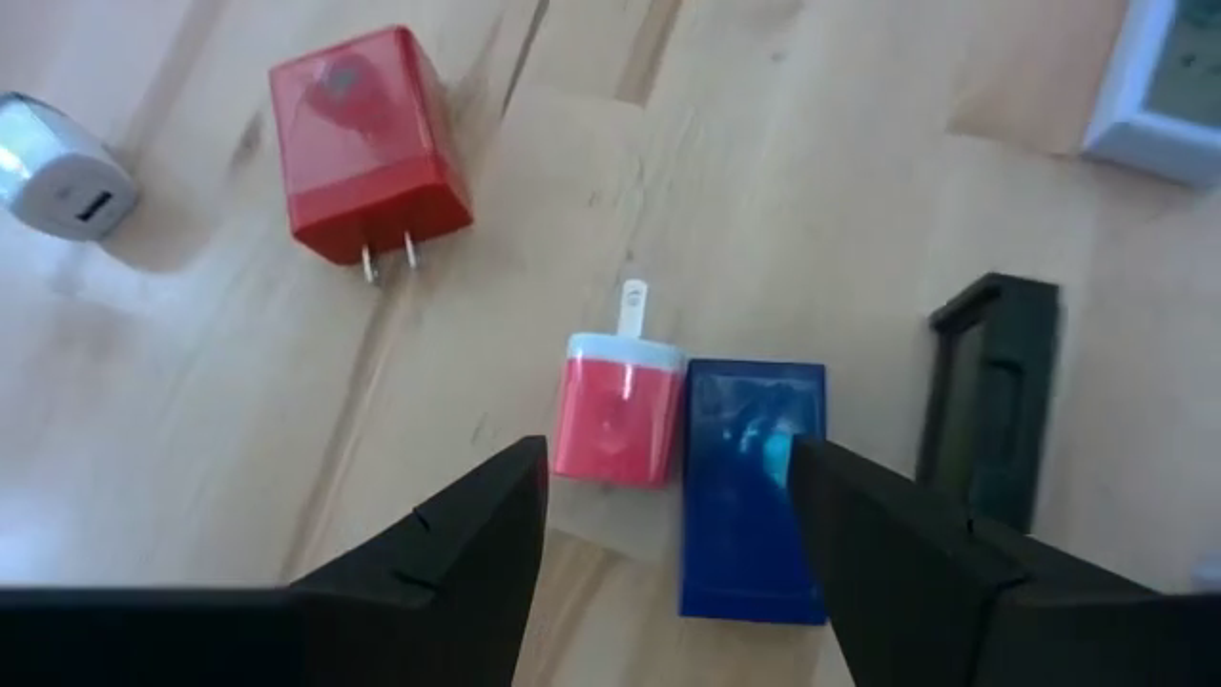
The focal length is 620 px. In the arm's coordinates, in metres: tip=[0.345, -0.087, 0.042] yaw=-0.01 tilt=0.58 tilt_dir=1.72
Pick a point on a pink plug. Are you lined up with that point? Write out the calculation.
Pink plug: at (620, 409)
Where the gripper would land: (676, 465)
Offset right in the image ≈ -0.012 m
Offset up in the image ≈ 0.012 m
Image right, in the arm's axes = (cos(yaw), sin(yaw)) = (cos(-0.01), sin(-0.01)) = (1.000, -0.010)
Image up, in the arm's axes = (-sin(yaw), cos(yaw)) = (0.010, 1.000)
Move = offset right * image right + offset up * image up = -0.012 * (1.000, -0.010) + 0.012 * (0.010, 1.000) = (-0.012, 0.012) m
New position = tip + move = (0.345, -0.087) + (-0.012, 0.012) = (0.333, -0.075) m
Distance to move = sqrt((-0.012)^2 + 0.012^2) = 0.017 m
Lined up (within 0.02 m)? 0.017 < 0.02, so yes
